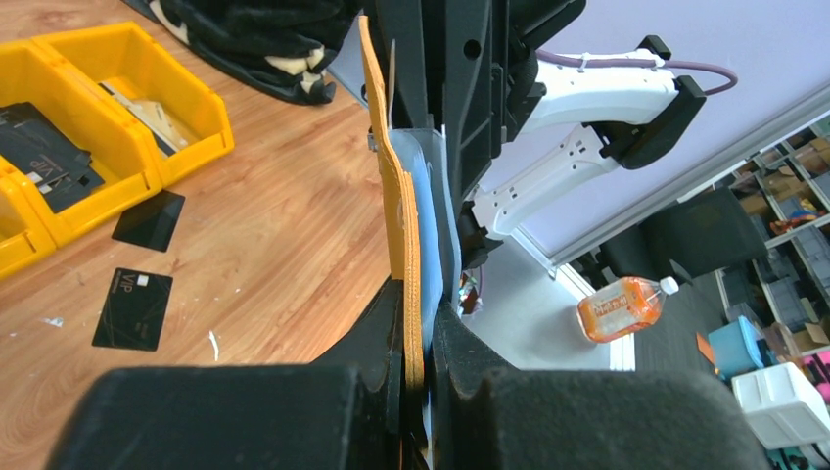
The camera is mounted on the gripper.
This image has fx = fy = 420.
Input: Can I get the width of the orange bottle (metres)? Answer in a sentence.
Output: It's about 0.103 meters across.
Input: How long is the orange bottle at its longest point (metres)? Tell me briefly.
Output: Maybe 0.200 meters.
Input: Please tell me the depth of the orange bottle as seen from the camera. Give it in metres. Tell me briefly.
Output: Close to 0.842 meters.
